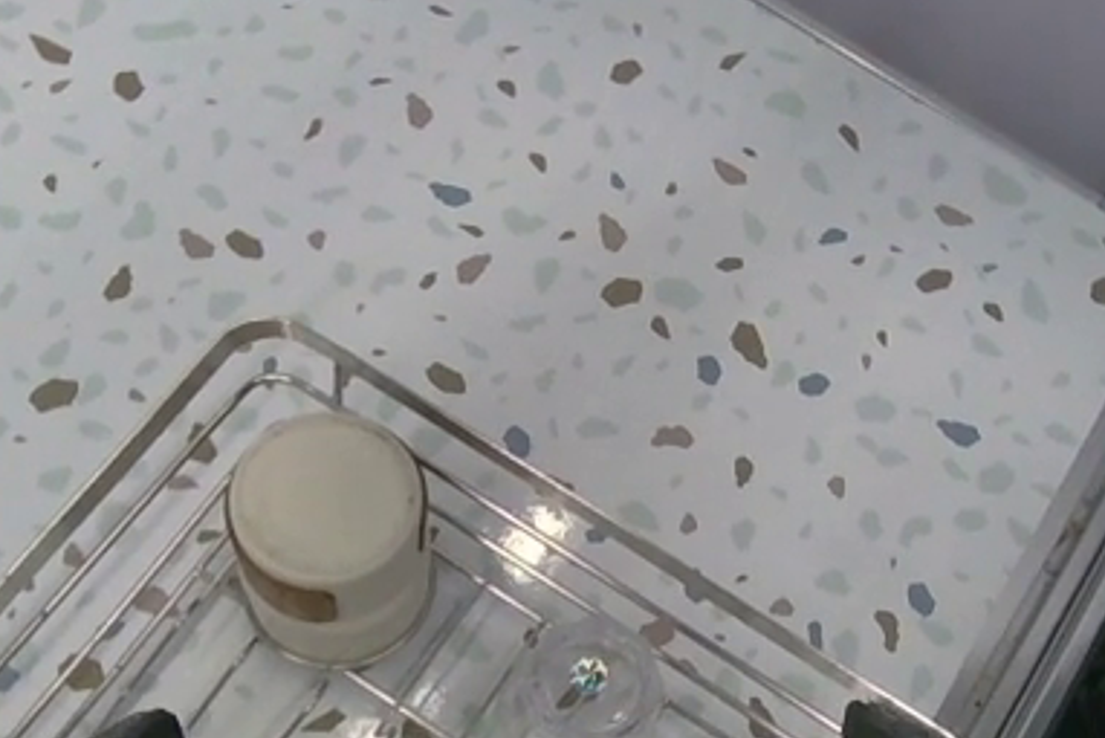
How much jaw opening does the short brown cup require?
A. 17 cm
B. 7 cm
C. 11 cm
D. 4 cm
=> B
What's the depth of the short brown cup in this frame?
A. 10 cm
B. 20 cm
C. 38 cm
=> C
